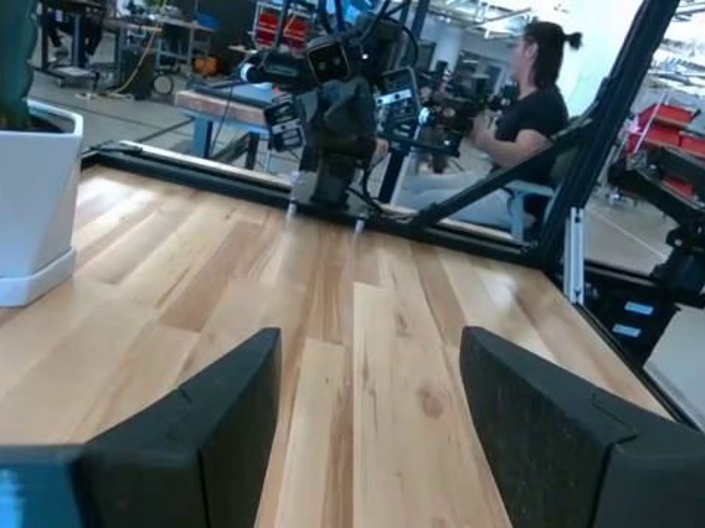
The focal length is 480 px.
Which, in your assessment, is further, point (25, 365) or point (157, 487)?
point (25, 365)

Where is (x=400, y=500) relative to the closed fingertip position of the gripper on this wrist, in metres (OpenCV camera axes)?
(0.023, 0.125, 0.181)

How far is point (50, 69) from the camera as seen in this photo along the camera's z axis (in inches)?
170.22

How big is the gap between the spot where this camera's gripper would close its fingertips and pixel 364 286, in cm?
45.6

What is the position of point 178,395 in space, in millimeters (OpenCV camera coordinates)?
(-26, 20, 70)

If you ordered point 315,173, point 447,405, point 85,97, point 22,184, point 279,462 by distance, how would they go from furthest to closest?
point 85,97 > point 315,173 > point 447,405 > point 22,184 > point 279,462

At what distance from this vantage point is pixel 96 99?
457.9 cm

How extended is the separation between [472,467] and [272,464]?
141mm

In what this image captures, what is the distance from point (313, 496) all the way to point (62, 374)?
188 mm

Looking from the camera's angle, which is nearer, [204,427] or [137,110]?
[204,427]

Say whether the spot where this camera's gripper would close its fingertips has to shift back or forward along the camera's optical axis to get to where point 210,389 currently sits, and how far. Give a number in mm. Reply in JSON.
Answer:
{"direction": "back", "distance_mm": 38}

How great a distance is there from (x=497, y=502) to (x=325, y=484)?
0.115 meters

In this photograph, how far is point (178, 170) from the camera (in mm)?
744

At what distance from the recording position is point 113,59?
446.8 centimetres

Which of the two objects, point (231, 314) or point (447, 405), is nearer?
point (447, 405)

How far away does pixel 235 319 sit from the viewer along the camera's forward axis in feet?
1.410

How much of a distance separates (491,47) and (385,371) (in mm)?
3747

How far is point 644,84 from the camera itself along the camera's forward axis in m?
0.688

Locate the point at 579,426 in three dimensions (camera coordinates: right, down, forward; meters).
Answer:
(0.031, 0.022, 0.065)

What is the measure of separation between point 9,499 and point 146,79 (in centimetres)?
532.7

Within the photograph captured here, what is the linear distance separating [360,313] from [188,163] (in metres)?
0.466

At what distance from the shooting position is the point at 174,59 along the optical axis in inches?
178.83

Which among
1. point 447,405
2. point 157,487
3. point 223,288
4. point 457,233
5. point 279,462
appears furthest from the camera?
point 457,233

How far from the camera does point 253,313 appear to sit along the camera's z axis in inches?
17.53

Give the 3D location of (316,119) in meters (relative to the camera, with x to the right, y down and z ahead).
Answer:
(-0.041, -0.163, 0.535)

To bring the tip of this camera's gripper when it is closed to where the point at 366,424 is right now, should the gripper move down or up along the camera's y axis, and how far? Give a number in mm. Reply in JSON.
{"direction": "down", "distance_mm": 97}

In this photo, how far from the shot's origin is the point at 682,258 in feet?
2.645
